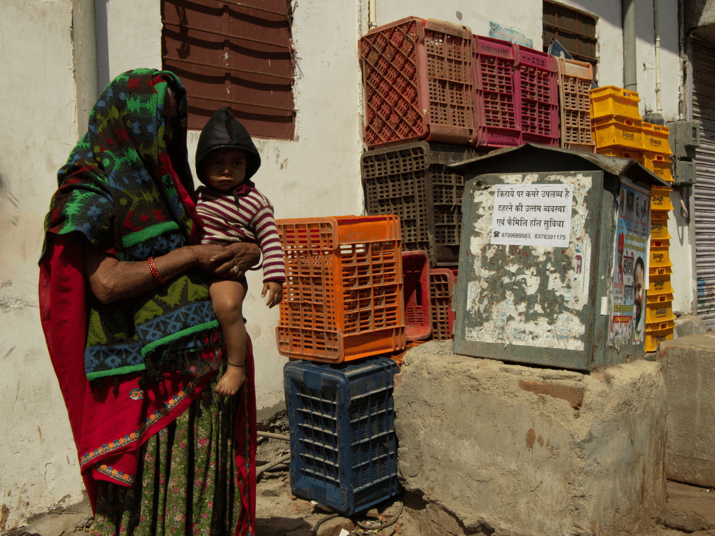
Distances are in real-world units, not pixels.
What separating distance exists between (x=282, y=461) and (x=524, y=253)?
2161 mm

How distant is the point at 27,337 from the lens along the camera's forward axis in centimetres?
306

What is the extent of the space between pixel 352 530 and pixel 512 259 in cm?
181

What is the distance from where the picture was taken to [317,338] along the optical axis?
336cm

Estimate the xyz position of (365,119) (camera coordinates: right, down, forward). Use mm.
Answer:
(69, -1245, 4736)

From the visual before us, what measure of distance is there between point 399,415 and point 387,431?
131 millimetres

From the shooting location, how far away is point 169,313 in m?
1.82

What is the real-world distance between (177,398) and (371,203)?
2.96m

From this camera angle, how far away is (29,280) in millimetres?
3079

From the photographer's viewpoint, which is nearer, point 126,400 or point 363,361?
point 126,400

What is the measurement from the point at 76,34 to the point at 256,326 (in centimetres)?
217

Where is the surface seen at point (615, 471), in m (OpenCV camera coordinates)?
(1.24, 0.98, 2.74)

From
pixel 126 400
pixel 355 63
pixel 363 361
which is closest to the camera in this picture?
pixel 126 400

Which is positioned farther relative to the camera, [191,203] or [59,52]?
[59,52]

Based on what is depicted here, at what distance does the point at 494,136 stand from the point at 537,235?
77.4 inches

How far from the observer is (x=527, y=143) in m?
2.79

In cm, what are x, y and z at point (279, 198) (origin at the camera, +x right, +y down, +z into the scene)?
(-58, -52, 424)

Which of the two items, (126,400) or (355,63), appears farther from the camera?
(355,63)

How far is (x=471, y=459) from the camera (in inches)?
117

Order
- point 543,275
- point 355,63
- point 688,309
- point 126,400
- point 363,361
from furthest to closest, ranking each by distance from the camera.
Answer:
1. point 688,309
2. point 355,63
3. point 363,361
4. point 543,275
5. point 126,400

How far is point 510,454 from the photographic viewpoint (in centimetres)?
282

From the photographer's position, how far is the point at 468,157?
14.4 feet

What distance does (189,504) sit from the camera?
1.91 metres
